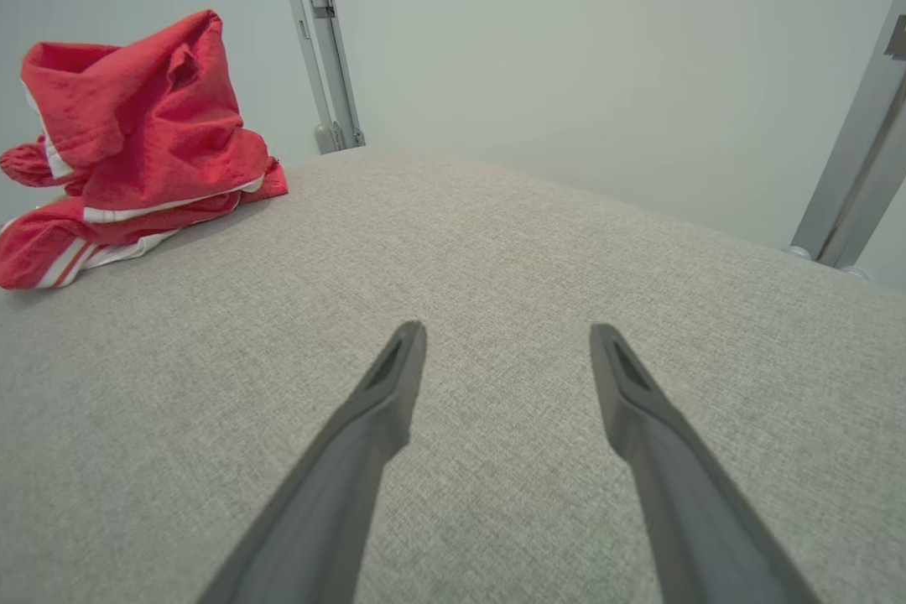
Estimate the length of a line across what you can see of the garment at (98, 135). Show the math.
True size ≈ 16.0 cm
Endpoints: (63, 44), (145, 253)
Size in the image = √((145 − 63)² + (253 − 44)²) = 225 px
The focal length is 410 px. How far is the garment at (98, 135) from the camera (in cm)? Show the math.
Distance from the camera = focal length × true size / size in the image = 410 × 16.0 / 225 = 29.2 cm
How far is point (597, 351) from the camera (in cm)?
9.9
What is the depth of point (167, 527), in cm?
15.0
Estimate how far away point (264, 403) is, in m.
0.189
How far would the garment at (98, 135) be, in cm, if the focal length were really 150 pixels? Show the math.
Distance from the camera = focal length × true size / size in the image = 150 × 16.0 / 225 = 10.7 cm
